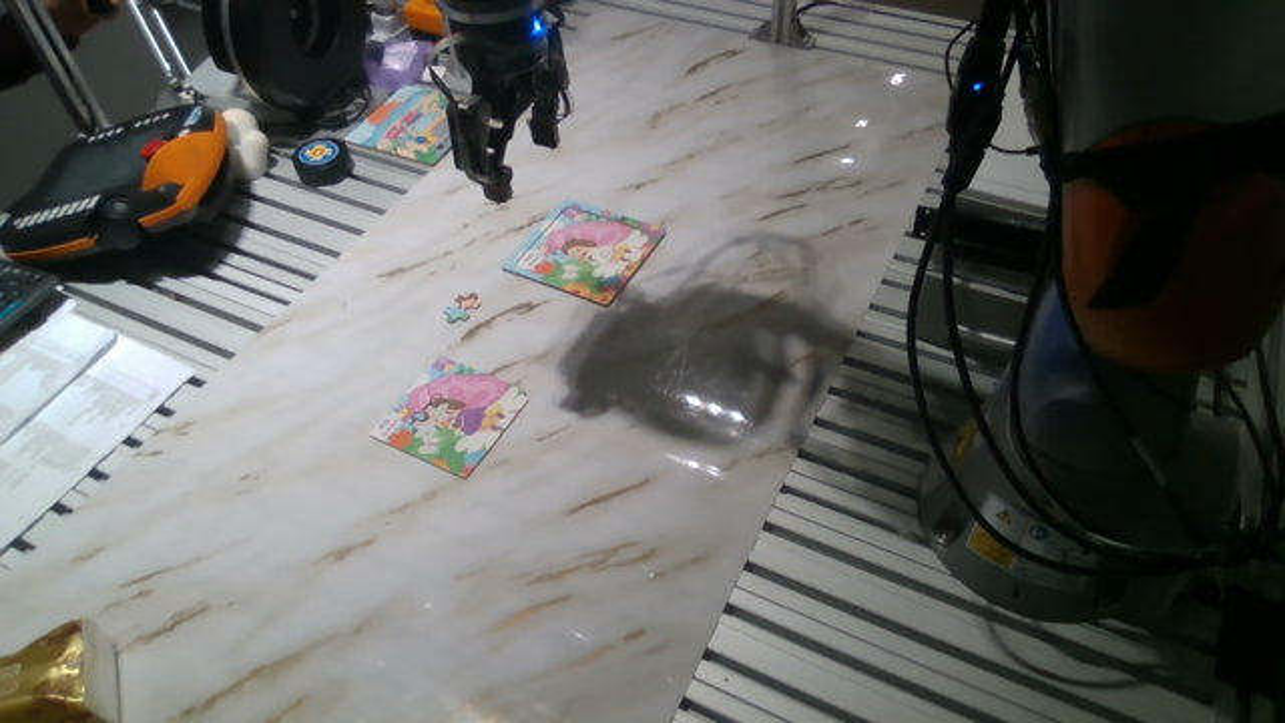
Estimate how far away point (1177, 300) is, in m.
0.474
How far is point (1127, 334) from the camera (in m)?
0.498
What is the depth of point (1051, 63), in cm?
49.9
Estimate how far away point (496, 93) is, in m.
0.738
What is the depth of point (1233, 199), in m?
0.448
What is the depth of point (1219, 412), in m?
0.514
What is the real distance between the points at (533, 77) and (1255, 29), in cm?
51.0
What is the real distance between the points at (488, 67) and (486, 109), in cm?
4.8
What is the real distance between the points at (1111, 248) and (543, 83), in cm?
48.0
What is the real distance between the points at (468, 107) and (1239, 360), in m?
0.540
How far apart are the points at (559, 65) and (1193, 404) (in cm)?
55.8
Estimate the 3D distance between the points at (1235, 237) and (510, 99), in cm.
51.8
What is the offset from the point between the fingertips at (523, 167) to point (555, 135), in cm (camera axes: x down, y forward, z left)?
-3.2, 1.4, -2.8
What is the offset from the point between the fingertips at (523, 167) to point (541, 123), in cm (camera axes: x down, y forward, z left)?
-4.3, 1.1, -1.5
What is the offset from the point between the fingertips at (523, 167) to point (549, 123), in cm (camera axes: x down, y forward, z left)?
-4.1, 0.7, -2.3
